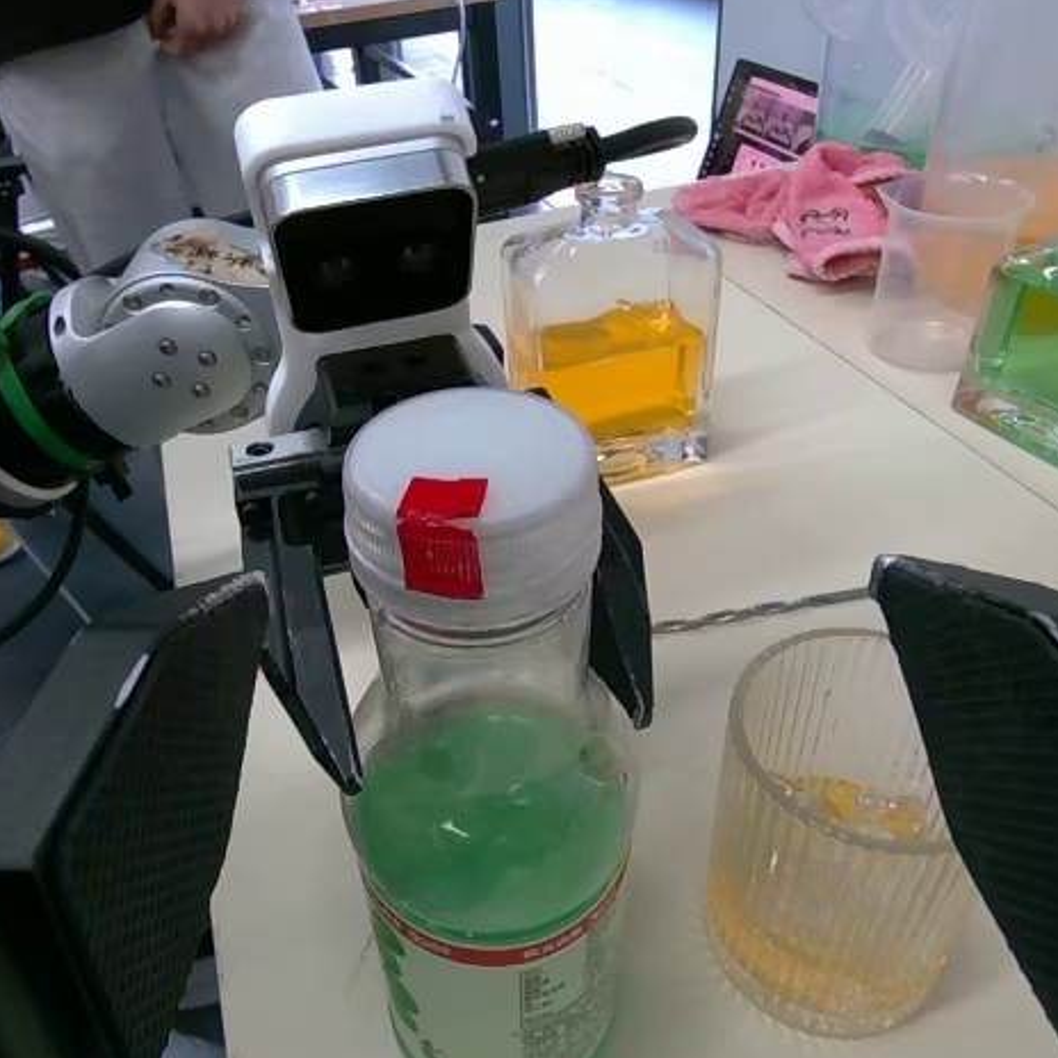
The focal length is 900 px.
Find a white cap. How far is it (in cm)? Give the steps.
Position in the image: (470, 484)
Edge pixels: (346, 512), (597, 502)
Size in pixels = √((597 − 346)² + (512 − 502)²) = 251 px
True size ≈ 3.5 cm
Depth = focal length × true size ÷ size in pixels = 900 × 3.5 ÷ 251 = 12.5 cm
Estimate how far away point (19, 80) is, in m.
0.94
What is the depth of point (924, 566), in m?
0.10
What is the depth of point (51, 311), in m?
0.29
